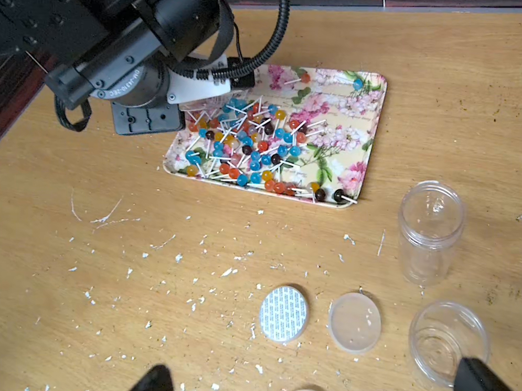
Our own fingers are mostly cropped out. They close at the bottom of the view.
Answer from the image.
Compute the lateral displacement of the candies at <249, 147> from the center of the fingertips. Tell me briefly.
Roughly 88 mm to the left.
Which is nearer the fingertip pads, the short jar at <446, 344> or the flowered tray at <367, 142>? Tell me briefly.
The short jar sits closer.
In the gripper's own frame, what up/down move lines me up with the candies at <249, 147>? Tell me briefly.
You'd move 99 mm down.
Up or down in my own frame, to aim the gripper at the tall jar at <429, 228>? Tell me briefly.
Shift down.
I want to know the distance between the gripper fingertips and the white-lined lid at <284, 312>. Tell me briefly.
The fingertips are 302 mm from the white-lined lid at <284, 312>.
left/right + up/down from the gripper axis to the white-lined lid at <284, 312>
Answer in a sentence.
It's 28 mm to the left and 203 mm down in the gripper's frame.
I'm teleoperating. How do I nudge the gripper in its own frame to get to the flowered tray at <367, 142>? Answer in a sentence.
The gripper should go 77 mm to the right, 80 mm down and 382 mm forward.
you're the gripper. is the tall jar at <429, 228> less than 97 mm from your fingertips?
Nope.
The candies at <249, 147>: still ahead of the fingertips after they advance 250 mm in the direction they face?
Yep.
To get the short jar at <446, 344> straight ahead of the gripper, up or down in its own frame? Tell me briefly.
It's down in the gripper's frame.
